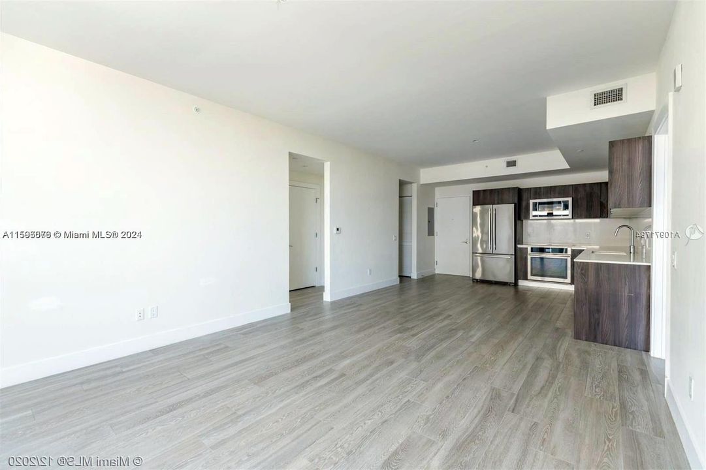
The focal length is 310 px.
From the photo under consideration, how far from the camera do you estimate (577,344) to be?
3.32 metres

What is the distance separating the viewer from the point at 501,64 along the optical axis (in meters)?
2.84

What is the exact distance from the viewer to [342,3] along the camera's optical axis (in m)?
2.11

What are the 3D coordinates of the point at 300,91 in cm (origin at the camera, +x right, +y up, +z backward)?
(-59, 159, -343)

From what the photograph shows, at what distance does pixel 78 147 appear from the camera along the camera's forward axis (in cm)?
280

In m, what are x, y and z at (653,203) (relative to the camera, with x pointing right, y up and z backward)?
(2.82, 0.30, -2.91)

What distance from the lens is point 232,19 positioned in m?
2.28

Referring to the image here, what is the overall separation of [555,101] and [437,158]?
3.11 m

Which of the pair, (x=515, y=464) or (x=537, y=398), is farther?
(x=537, y=398)

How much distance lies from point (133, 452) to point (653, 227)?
444 cm

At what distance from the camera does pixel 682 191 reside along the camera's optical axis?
6.32ft

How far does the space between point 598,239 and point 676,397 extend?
537 centimetres

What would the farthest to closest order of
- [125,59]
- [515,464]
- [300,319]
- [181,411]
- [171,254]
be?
[300,319] > [171,254] > [125,59] > [181,411] > [515,464]

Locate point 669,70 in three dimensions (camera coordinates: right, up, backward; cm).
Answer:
(240, 125, -236)

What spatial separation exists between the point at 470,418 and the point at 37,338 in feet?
11.4

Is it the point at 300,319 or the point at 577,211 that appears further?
the point at 577,211

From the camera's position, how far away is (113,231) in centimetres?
300

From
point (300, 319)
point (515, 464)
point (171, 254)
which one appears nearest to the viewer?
point (515, 464)

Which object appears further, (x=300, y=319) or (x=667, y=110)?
(x=300, y=319)

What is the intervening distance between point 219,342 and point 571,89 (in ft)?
15.6

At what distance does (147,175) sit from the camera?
3211 millimetres

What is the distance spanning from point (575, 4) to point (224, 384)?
3.78 metres

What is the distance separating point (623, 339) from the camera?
3.26 metres
